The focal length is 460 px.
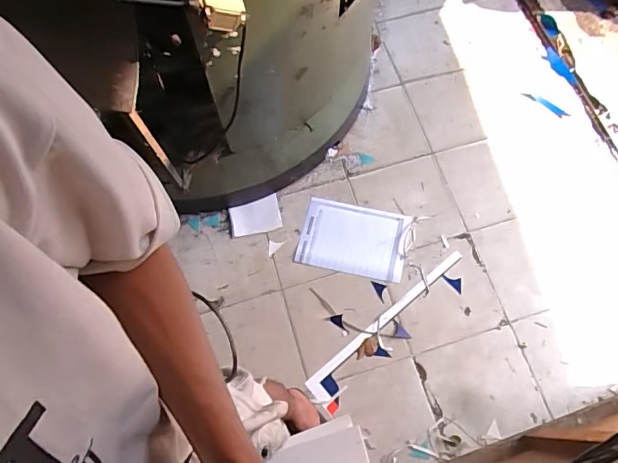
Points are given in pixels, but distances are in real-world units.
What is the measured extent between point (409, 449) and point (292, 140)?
89.9 cm

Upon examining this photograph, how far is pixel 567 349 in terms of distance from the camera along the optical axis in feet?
4.146

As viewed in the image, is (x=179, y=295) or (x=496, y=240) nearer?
(x=179, y=295)

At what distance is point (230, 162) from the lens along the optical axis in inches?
50.14

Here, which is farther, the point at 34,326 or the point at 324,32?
the point at 324,32

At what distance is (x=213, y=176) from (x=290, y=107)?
30.5 centimetres

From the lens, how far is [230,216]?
1.508m

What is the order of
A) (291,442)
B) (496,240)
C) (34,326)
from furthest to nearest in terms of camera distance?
(496,240)
(291,442)
(34,326)

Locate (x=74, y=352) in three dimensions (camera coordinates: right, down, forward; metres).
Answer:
(-0.107, 0.056, 0.225)

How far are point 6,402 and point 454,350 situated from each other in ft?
4.121

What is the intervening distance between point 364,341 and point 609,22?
5.041 feet

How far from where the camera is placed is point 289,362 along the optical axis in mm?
1324

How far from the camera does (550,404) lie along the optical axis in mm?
1215

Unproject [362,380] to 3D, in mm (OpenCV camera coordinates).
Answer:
(154, 421, 1292)

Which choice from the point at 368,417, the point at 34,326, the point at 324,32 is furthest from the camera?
the point at 368,417

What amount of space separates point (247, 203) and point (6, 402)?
4.321ft

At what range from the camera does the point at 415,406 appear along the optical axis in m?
1.254

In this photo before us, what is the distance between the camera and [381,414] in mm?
1256

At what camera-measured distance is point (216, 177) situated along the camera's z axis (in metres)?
1.329

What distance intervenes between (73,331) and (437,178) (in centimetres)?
139.0

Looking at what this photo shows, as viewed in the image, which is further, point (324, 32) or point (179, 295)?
point (324, 32)

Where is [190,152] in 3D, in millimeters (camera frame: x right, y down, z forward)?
(-303, -204, 1243)

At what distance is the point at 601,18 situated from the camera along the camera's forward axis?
5.572ft
